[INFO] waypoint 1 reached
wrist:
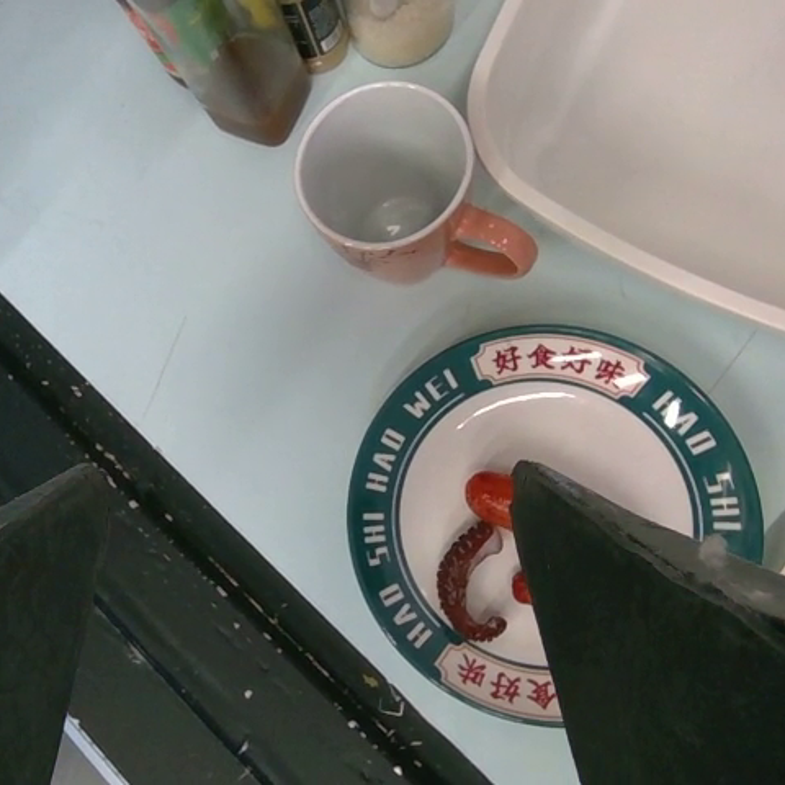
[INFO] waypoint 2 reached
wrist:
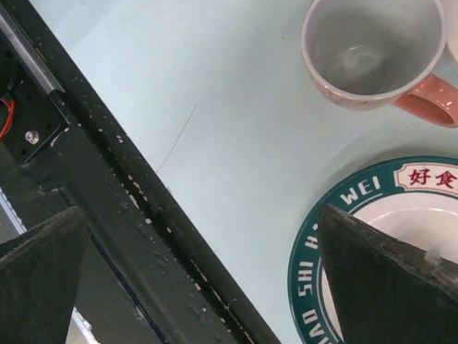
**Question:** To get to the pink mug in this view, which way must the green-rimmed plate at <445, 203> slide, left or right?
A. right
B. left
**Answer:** B

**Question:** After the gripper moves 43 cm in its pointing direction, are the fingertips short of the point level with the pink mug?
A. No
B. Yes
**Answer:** A

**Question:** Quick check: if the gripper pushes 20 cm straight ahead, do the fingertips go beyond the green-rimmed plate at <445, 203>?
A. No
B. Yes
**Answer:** B

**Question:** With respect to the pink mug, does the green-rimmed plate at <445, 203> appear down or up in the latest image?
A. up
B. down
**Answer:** B

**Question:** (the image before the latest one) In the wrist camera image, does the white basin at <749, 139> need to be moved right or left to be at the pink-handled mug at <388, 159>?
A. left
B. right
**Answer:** A

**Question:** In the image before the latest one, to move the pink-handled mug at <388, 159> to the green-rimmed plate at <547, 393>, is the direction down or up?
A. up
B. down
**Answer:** B

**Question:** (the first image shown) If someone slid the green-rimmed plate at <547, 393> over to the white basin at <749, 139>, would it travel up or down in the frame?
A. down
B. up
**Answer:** B

